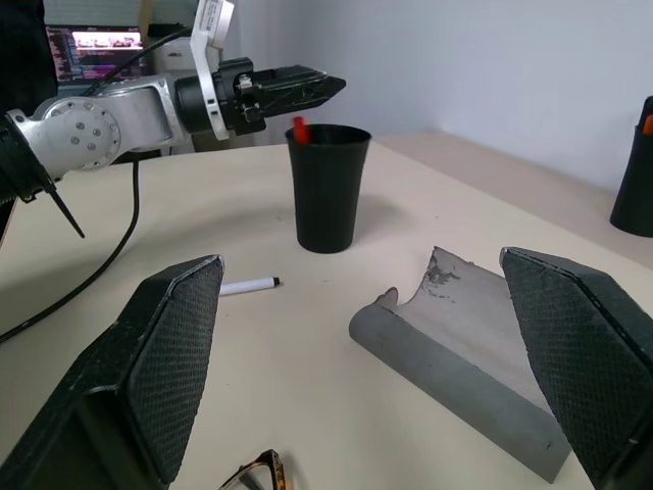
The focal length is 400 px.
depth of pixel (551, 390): 3 inches
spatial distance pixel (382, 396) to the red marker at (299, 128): 10 inches
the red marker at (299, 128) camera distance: 16 inches
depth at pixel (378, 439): 9 inches
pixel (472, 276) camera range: 13 inches
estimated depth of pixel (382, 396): 10 inches
